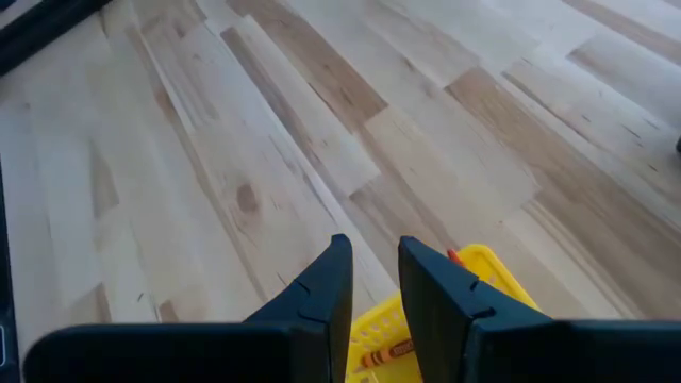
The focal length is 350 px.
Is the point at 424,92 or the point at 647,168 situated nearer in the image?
the point at 647,168

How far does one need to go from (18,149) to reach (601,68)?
637 mm

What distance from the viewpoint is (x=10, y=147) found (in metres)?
0.44

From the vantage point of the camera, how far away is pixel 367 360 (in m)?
0.22

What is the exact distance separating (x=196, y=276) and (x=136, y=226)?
93 millimetres

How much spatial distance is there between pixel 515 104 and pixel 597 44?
0.279ft

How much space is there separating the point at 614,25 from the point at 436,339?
1.102 feet

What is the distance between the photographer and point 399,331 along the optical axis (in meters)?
0.22

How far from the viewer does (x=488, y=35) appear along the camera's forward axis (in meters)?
0.31

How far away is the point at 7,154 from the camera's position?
431 millimetres

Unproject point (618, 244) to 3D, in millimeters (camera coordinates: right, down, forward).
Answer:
(176, 34, 221)

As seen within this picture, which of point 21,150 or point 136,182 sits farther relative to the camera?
point 21,150

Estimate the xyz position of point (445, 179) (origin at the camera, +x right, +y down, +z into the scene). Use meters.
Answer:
(0.077, -0.010, 0.269)

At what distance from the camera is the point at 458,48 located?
1.030 feet

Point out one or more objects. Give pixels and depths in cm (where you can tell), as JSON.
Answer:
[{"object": "yellow square mesh tray", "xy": [484, 270]}, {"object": "orange-red crayon", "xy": [385, 351], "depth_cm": 22.2}]

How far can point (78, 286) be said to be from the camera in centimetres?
32.2

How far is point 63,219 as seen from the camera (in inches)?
14.23
